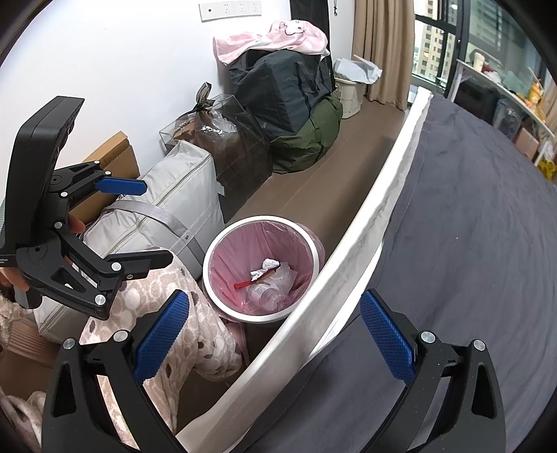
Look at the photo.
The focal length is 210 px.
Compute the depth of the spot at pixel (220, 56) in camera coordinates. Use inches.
23.8 in.

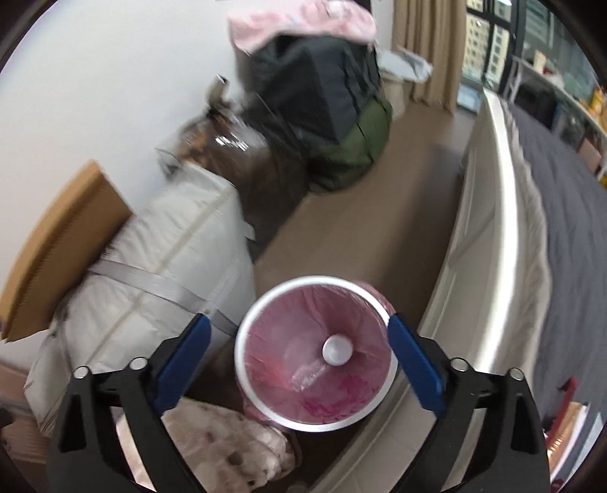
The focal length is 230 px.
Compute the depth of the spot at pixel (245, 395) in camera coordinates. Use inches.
12.2 in.

